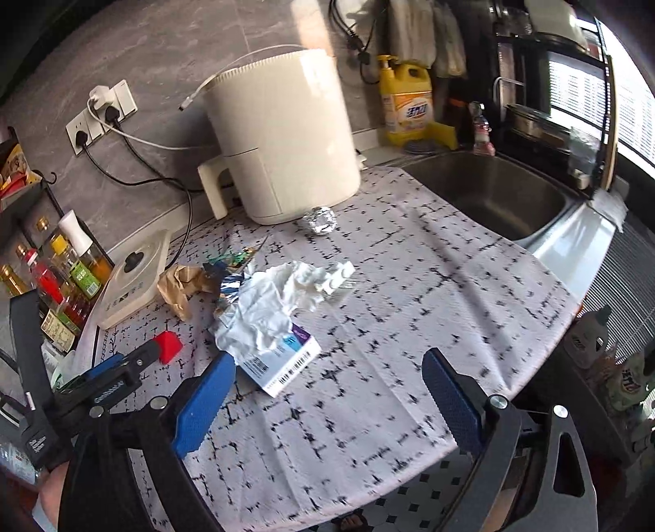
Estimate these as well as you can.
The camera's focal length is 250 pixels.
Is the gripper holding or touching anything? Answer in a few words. No, its jaws are empty.
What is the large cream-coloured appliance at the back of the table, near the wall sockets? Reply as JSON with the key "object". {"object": "air fryer"}
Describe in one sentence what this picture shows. A robot gripper with blue pads reaches over a kitchen counter covered with a patterned cloth, where crumpled wrappers and other litter lie near a cream-coloured appliance, bottles and a sink.
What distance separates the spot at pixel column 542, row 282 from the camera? 20.8 cm
